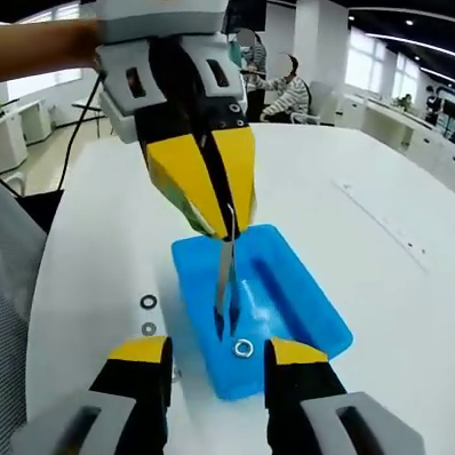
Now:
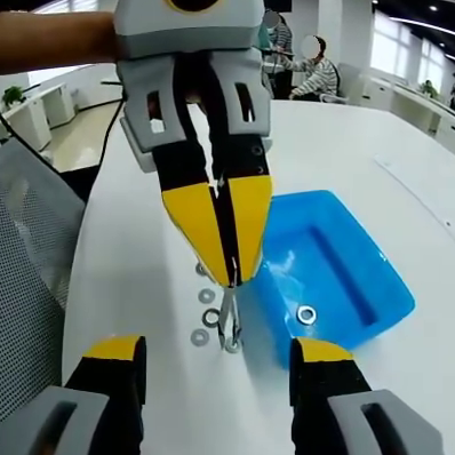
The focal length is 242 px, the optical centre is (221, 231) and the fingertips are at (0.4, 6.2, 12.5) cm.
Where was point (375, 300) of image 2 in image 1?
[315, 334]
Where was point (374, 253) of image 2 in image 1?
[313, 289]
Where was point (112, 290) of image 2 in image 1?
[70, 331]
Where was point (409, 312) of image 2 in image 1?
[347, 347]
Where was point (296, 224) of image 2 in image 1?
[243, 257]
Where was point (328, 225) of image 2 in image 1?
[272, 259]
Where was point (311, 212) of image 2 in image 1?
[257, 245]
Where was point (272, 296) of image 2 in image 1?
[210, 332]
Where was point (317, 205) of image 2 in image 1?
[262, 238]
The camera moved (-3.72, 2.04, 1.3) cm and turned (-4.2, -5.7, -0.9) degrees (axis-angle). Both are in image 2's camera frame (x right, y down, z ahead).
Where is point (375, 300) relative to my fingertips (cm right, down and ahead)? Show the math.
Same point in image 1: (315, 334)
Lens distortion: too large to triangulate
Depth by eye: about 19.6 cm
Right of the camera: about 15.1 cm
Down from the camera: about 6.8 cm
Offset = (right, down, depth) - fingertips = (15.1, 6.8, 19.6) - (0.4, 6.2, 12.5) = (14.7, 0.6, 7.1) cm
Between the fingers? no
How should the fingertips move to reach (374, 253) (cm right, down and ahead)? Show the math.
Same point in image 1: (313, 289)
Lens distortion: too large to triangulate
Depth by eye: about 19.9 cm
Right of the camera: about 14.7 cm
Down from the camera: about 2.1 cm
Offset = (right, down, depth) - fingertips = (14.7, 2.1, 19.9) - (0.4, 6.2, 12.5) = (14.3, -4.1, 7.4) cm
Between the fingers? no
